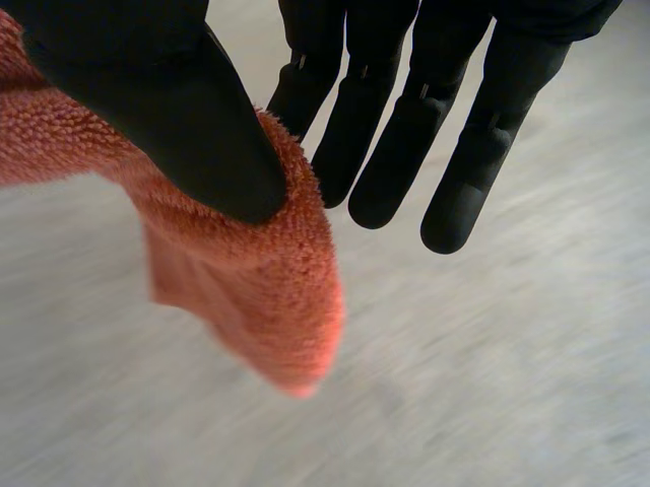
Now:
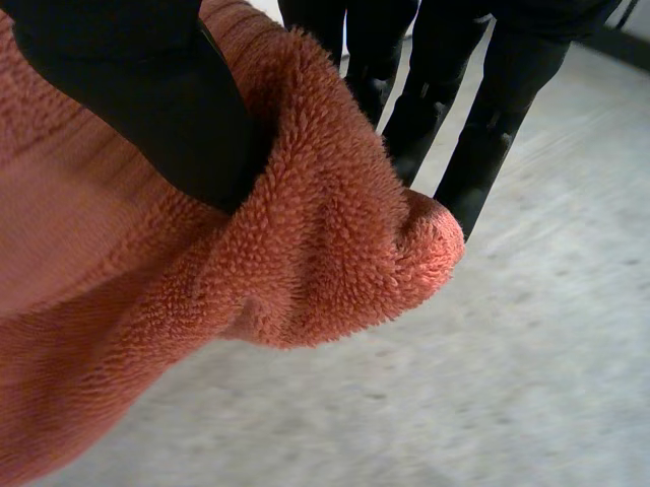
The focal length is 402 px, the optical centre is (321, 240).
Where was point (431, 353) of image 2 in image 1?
[416, 287]
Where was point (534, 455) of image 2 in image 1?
[478, 397]
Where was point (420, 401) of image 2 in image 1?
[393, 326]
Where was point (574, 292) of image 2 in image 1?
[567, 270]
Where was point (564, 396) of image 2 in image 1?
[523, 357]
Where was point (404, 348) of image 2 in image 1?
[393, 276]
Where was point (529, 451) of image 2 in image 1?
[475, 394]
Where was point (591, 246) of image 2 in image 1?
[601, 232]
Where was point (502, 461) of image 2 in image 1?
[449, 395]
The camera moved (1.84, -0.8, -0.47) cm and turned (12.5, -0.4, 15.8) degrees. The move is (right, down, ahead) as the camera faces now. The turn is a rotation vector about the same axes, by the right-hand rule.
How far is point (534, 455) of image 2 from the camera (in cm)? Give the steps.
In image 1: (478, 397)
Lens distortion: small
Without the rotation = (478, 397) rotated by (-12.5, 0.4, -15.8) degrees = (552, 451)
Shift in x = 552 - 534 = 18 px
Pixels from centre = 552 - 321 = 231 px
Depth = (focal length × move right - pixels from centre × move ahead) / shift = (402 × 1.84 - 231 × (-0.47)) / 18 = (739.68 - (-108.57)) / 18 = 848.25 / 18 = 47.1 cm
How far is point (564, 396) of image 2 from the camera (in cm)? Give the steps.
In image 1: (523, 357)
Lens distortion: small
Without the rotation = (523, 357) rotated by (-12.5, 0.4, -15.8) degrees = (581, 392)
Shift in x = 581 - 564 = 17 px
Pixels from centre = 581 - 321 = 260 px
Depth = (focal length × move right - pixels from centre × move ahead) / shift = (402 × 1.84 - 260 × (-0.47)) / 17 = (739.68 - (-122.2)) / 17 = 861.88 / 17 = 50.7 cm
